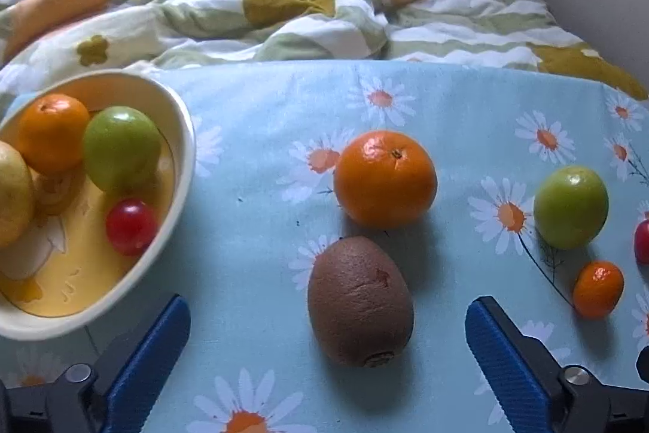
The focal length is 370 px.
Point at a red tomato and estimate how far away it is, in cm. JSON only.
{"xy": [131, 224], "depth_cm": 17.4}
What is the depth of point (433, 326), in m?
0.188
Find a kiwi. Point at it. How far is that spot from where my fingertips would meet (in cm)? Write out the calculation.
Where the fingertips would meet: pixel (328, 292), depth: about 13.1 cm
Kiwi: pixel (359, 300), depth: about 15.9 cm
Ahead = object depth - fingertip depth = 15.9 - 13.1 = 2.8 cm
Right of the fingertips: about 1.4 cm
Down from the fingertips: about 1.1 cm
Total distance = sqrt(ahead^2 + right^2 + down^2) = sqrt(2.8^2 + 1.4^2 + 1.1^2) = 3.3 cm
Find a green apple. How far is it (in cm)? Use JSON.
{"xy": [120, 147], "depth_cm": 17.9}
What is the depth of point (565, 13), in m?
0.861
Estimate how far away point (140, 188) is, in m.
0.203
